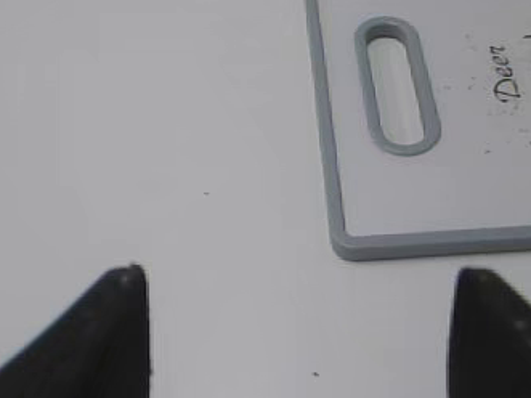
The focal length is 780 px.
If we only count the gripper's forward direction, how far is the cutting board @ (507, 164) from the fingertips?
29 centimeters
Relative to the gripper, how far over to the left or right is the cutting board?
right: 12 centimeters
